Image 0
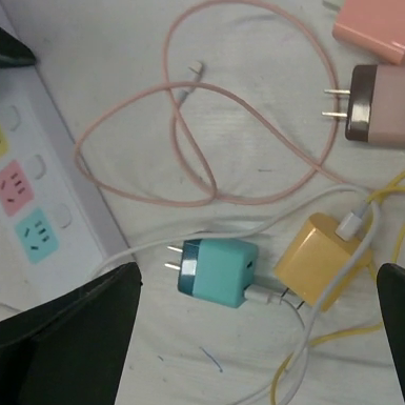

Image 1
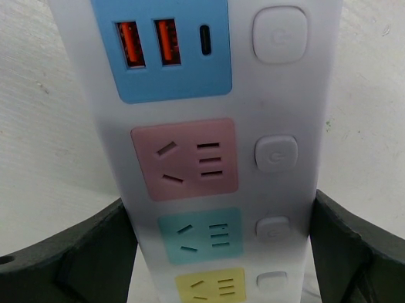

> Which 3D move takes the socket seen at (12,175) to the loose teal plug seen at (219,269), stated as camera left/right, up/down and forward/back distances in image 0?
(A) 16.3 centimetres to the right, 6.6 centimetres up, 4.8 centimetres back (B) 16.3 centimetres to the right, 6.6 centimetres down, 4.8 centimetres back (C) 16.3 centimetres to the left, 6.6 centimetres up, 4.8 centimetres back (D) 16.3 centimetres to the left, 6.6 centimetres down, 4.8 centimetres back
B
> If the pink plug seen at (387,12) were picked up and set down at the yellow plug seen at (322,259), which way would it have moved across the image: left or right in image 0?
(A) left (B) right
A
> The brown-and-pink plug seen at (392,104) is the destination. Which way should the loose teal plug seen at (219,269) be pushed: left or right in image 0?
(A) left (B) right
B
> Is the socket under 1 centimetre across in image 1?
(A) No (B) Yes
A
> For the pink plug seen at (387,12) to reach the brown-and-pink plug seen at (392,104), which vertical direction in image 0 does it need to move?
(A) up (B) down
B
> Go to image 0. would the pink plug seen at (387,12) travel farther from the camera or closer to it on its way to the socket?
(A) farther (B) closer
A
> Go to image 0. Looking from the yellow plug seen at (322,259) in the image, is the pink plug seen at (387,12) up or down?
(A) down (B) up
B
